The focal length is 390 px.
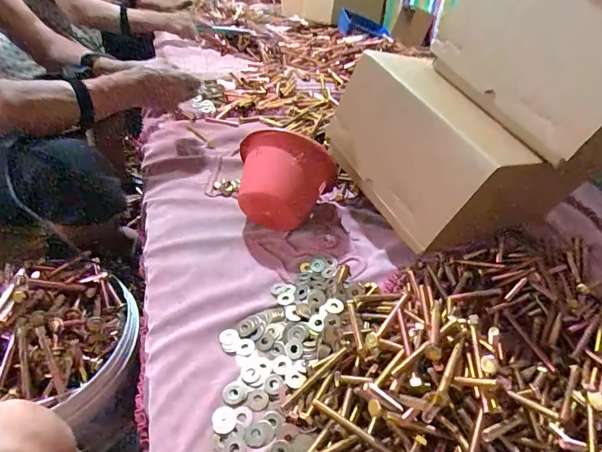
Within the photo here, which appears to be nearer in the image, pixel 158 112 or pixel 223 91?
pixel 158 112

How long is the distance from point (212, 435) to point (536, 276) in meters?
0.536

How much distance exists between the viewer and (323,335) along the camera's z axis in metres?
0.509

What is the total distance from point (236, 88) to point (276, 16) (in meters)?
0.721

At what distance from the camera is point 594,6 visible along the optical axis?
0.546 metres

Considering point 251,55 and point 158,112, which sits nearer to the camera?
point 158,112

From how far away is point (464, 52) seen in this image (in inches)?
25.19

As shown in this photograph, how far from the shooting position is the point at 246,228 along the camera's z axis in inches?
26.56

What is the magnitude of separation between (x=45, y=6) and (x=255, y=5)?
0.868 metres

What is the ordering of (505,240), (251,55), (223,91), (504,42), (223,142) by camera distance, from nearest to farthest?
1. (504,42)
2. (505,240)
3. (223,142)
4. (223,91)
5. (251,55)

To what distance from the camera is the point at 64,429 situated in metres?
0.424

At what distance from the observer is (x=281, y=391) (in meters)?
0.467

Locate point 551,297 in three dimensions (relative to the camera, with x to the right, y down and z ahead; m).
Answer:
(0.376, 0.108, 0.586)

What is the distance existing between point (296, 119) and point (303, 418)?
687 mm

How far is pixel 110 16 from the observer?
3.982 ft

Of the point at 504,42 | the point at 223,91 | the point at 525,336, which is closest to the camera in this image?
the point at 525,336

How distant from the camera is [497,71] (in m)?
0.659

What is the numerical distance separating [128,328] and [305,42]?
128.9 cm

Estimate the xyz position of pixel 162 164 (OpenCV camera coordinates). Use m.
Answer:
(-0.290, -0.129, 0.802)

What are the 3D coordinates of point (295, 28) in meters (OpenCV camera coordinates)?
(-0.025, -0.811, 1.586)

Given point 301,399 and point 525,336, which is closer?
point 301,399

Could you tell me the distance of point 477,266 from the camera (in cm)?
64.1

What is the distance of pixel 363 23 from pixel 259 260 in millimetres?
1046
